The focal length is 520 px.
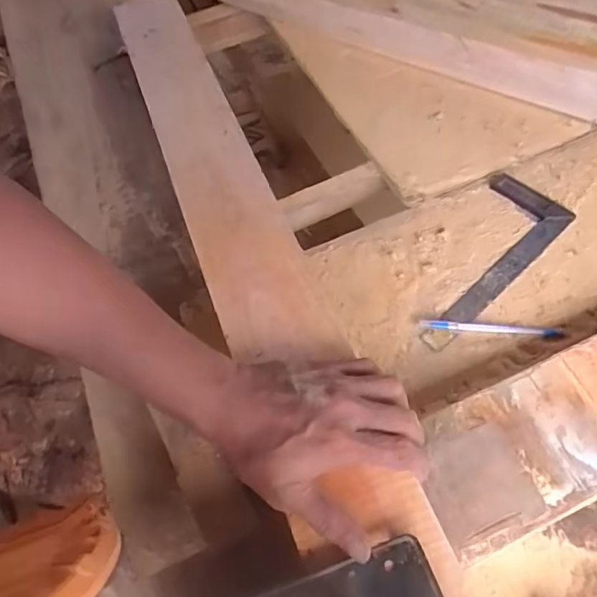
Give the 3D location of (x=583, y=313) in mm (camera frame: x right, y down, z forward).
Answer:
(307, 17, 563)

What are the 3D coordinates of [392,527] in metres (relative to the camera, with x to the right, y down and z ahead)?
(0.059, 0.143, 0.328)

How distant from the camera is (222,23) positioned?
2.967ft

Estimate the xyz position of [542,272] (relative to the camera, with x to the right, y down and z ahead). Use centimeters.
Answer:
(27.5, -3.0, 59.0)

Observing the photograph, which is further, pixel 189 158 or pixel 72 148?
pixel 72 148

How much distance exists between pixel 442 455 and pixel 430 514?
0.074 metres

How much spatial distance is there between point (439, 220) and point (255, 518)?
410mm

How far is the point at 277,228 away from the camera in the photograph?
0.479 m

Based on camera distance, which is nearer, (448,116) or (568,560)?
(448,116)

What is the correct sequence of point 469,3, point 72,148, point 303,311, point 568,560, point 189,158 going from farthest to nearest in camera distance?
1. point 568,560
2. point 469,3
3. point 72,148
4. point 189,158
5. point 303,311

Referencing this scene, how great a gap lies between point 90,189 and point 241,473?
424 mm

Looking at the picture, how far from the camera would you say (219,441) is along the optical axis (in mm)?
339

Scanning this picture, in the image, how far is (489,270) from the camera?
0.596 meters

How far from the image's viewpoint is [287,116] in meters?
1.338

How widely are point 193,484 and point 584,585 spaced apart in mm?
1072

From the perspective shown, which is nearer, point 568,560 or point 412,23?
point 412,23

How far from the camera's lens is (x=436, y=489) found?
38.7 centimetres

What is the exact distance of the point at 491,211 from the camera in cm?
64.1

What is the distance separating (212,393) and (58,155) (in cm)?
45.4

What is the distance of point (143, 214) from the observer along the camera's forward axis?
605 millimetres

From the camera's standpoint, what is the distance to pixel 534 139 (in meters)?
0.705

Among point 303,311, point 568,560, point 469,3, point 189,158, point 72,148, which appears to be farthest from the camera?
point 568,560

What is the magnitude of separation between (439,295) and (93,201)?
411 millimetres
